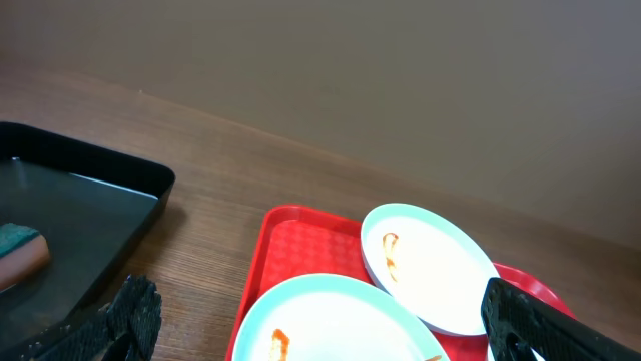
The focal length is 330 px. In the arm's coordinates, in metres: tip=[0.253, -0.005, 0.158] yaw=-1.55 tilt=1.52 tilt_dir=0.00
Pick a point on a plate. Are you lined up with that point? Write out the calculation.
Plate: at (339, 320)
Spot straight below the gripper: below the image
Offset right in the image ~ 0.078 m
Offset up in the image ~ 0.131 m
Image right, in the arm's axes = (cos(yaw), sin(yaw)) = (cos(-1.55), sin(-1.55)) = (0.021, -1.000)
Image up, in the arm's axes = (-sin(yaw), cos(yaw)) = (1.000, 0.021)
Move = offset right * image right + offset up * image up = 0.078 * (0.021, -1.000) + 0.131 * (1.000, 0.021) = (0.133, -0.075) m
Goal = tip + move = (0.253, -0.005) + (0.133, -0.075) = (0.386, -0.080) m
Distance to move = sqrt(0.133**2 + (-0.075)**2) = 0.153 m
Lined up (within 0.02 m)? 0.153 >= 0.02, so no
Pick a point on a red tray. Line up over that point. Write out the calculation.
Red tray: at (310, 239)
Spot straight below the gripper: below the image
Offset right in the image ~ 0.047 m
Offset up in the image ~ 0.236 m
Image right, in the arm's axes = (cos(yaw), sin(yaw)) = (cos(-1.55), sin(-1.55)) = (0.021, -1.000)
Image up, in the arm's axes = (-sin(yaw), cos(yaw)) = (1.000, 0.021)
Move = offset right * image right + offset up * image up = 0.047 * (0.021, -1.000) + 0.236 * (1.000, 0.021) = (0.237, -0.042) m
Goal = tip + move = (0.253, -0.005) + (0.237, -0.042) = (0.490, -0.047) m
Distance to move = sqrt(0.237**2 + (-0.042)**2) = 0.241 m
Lined up already (within 0.02 m)? 0.241 >= 0.02, so no
